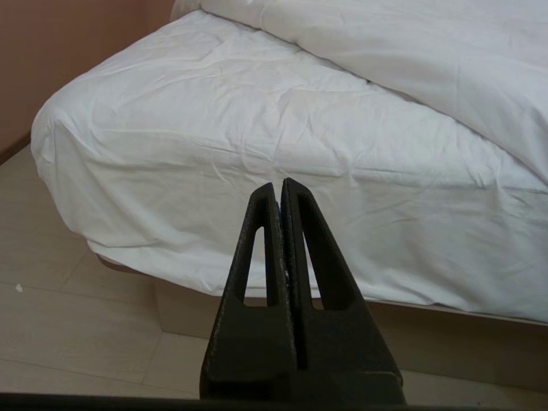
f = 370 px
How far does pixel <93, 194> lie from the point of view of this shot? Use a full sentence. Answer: The camera is separated from pixel <93, 194> by 0.576 m.
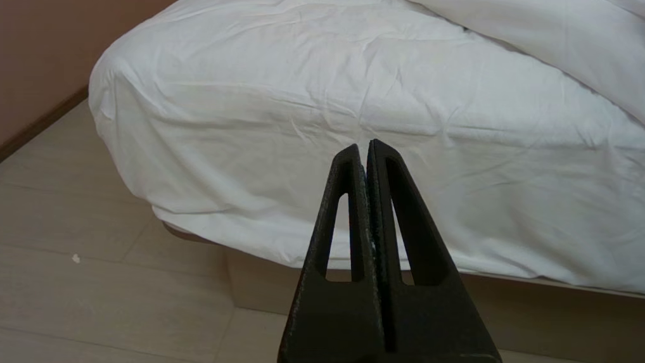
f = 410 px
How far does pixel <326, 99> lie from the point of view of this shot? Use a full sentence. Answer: The camera is separated from pixel <326, 99> by 0.510 m.
